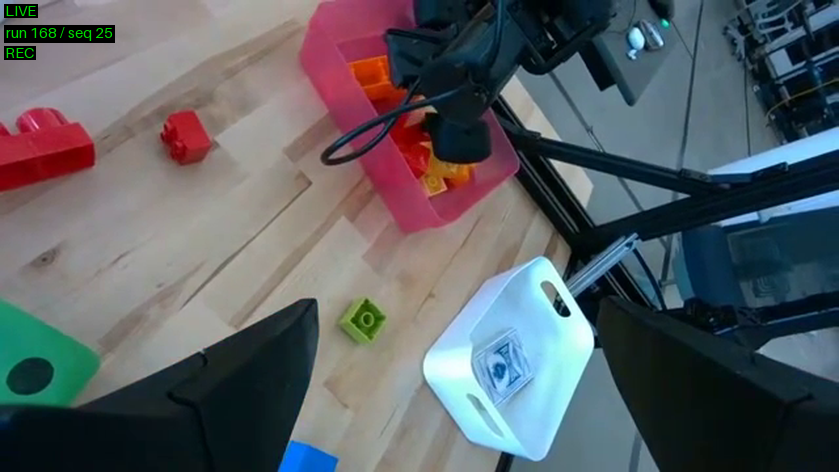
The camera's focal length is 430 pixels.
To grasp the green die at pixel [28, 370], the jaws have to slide left.
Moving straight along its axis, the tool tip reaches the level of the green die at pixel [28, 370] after 75 mm.
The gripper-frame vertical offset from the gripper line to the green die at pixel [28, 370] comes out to 75 mm down.
